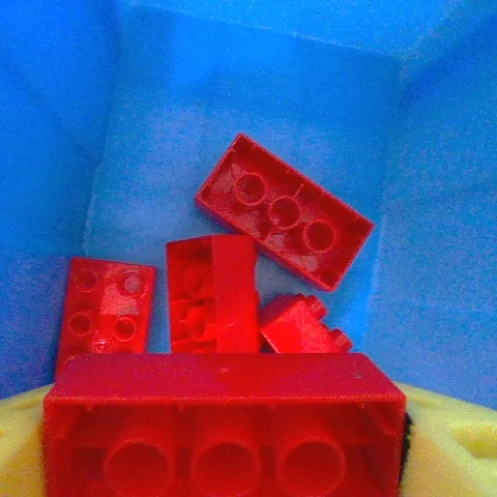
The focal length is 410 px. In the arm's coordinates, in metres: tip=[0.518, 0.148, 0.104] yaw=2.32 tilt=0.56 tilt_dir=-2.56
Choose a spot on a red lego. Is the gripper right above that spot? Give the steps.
Red lego: at (195, 425)
Going straight down, the gripper lands at: (223, 403)
Error right in the image ≈ -0.008 m
Error up in the image ≈ 0.005 m, ignoring height (the point only appears below the landing spot because of the viewpoint)
Image right, in the arm's axes = (cos(yaw), sin(yaw)) = (cos(2.32), sin(2.32)) = (-0.681, 0.732)
Image up, in the arm's axes = (-sin(yaw), cos(yaw)) = (-0.732, -0.681)
Move = error right × image right + error up × image up = -0.008 × (-0.681, 0.732) + 0.005 × (-0.732, -0.681) = (0.002, -0.009) m
Target = tip + move = (0.518, 0.148) + (0.002, -0.009) = (0.520, 0.139) m
Length of the move = √(0.002² + (-0.009)²) = 0.009 m
Lined up (within 0.02 m)? 0.009 < 0.02, so yes
